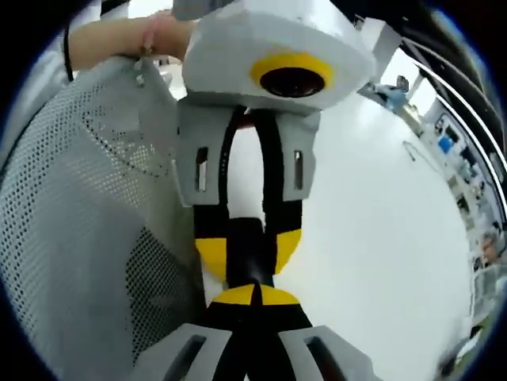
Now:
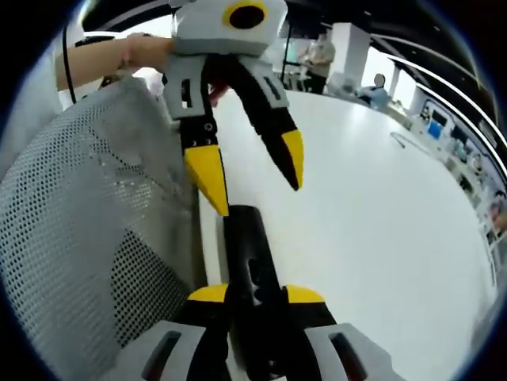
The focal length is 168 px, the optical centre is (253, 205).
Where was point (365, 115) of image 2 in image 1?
[381, 116]
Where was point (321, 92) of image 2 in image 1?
hidden
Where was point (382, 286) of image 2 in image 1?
[364, 303]
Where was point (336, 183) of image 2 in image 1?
[343, 190]
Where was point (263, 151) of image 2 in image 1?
hidden
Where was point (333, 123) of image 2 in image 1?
[348, 119]
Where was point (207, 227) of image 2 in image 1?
hidden
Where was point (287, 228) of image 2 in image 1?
hidden
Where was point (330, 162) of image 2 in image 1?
[341, 164]
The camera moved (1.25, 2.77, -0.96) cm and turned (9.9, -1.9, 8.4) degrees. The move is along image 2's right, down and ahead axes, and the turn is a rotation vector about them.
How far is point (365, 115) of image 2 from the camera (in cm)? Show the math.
Match in image 1: (381, 116)
Lens distortion: too large to triangulate
Depth ≈ 55.3 cm
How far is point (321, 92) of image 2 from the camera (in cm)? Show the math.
Match in image 1: hidden, so can't triangulate
Depth ≈ 200.5 cm
